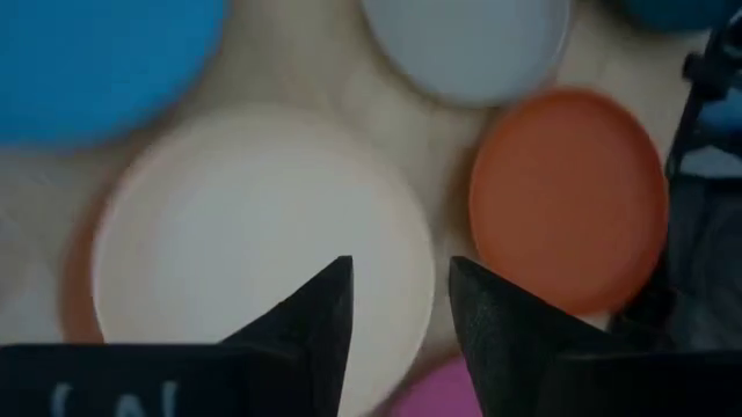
Operator: What is the projected distance from the fingertips to the cream plate at (256, 220) along the approach direction? Roughly is fine.
Robot: around 5 inches
Operator: Which way should the end effector shift to line up with the cream plate at (256, 220), left or right?
Robot: left
